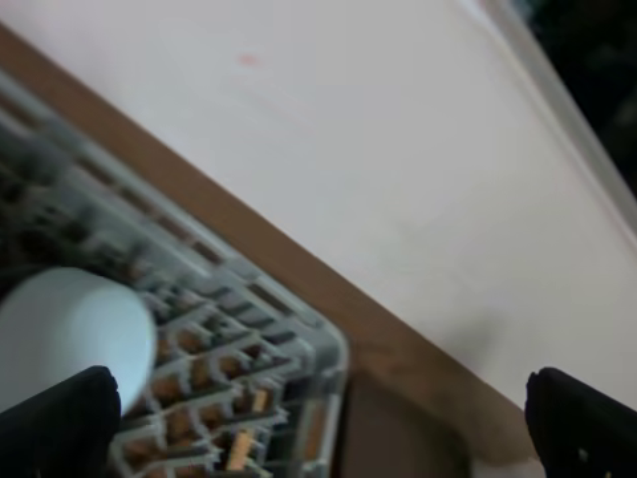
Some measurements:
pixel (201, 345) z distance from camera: 0.451 m
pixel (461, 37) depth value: 0.396 m
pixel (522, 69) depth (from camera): 0.420 m
